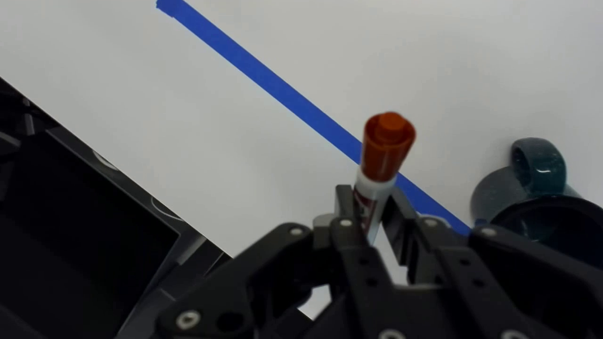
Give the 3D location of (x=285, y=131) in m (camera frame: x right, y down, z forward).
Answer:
(-0.022, -0.049, 0.420)

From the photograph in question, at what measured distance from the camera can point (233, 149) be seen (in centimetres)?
44.8

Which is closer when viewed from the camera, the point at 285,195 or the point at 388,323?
the point at 388,323

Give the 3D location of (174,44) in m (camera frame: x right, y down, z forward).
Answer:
(-0.157, -0.154, 0.420)

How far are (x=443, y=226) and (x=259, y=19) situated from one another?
33.4cm

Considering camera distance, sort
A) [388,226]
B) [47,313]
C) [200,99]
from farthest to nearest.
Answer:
[47,313] > [200,99] > [388,226]

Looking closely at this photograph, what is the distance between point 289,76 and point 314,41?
4.8cm

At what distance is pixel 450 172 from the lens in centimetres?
38.4

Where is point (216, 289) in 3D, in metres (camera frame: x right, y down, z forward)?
(-0.023, 0.031, 0.092)

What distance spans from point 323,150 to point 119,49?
29.3 cm

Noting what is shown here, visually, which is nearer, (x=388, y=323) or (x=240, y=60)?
(x=388, y=323)

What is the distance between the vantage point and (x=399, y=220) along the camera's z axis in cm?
14.3

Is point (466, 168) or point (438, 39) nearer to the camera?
point (438, 39)

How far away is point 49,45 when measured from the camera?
470 mm

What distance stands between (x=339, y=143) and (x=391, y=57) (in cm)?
11.0

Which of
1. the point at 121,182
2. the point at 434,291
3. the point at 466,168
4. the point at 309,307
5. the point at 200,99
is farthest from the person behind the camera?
the point at 121,182

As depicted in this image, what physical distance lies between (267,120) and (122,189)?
497mm

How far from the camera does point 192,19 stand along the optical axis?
1.325 feet

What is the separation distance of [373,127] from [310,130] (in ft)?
0.926

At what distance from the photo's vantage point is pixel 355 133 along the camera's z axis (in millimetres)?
398

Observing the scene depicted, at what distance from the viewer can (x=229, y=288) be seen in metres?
0.092

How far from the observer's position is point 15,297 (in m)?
0.928

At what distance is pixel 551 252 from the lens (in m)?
0.110
